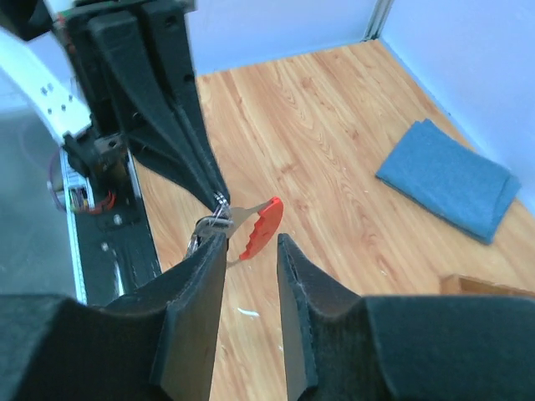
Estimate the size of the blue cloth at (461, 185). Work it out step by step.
True size ≈ 23.8 cm
Opposite edges: (397, 145), (504, 213)
Size in pixels = √((504 - 397)² + (213 - 145)²) = 127 px
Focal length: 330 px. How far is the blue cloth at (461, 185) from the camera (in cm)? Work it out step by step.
Depth = focal length × true size / size in pixels = 330 × 23.8 / 127 = 61.8 cm
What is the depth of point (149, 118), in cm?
18.6
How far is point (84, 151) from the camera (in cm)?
47.6
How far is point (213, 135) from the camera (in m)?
0.689
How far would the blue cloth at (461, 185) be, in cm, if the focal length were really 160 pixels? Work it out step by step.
Depth = focal length × true size / size in pixels = 160 × 23.8 / 127 = 30.0 cm
